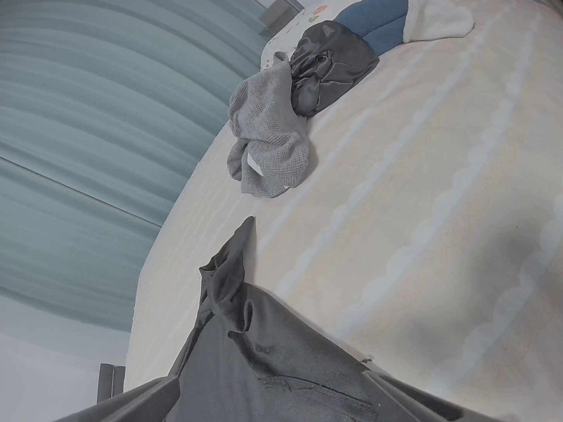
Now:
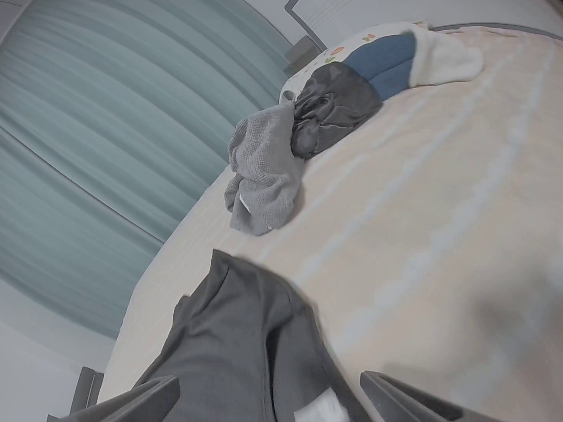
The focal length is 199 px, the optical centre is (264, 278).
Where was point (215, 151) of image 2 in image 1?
[201, 125]
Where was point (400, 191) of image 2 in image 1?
[415, 139]
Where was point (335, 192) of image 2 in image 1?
[349, 145]
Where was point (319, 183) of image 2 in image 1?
[329, 138]
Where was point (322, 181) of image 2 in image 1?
[332, 136]
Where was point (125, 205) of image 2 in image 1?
[117, 196]
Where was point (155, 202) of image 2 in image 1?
[147, 187]
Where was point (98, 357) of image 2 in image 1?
[116, 351]
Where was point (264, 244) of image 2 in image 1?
[282, 204]
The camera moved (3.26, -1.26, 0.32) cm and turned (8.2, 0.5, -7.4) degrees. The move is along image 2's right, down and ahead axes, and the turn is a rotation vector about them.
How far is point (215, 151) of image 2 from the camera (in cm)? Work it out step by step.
Same point in image 1: (201, 125)
Lens distortion: too large to triangulate
Depth ≈ 117.3 cm
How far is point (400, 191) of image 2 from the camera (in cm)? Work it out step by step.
Same point in image 1: (415, 139)
Lens distortion: too large to triangulate
Depth ≈ 14.7 cm
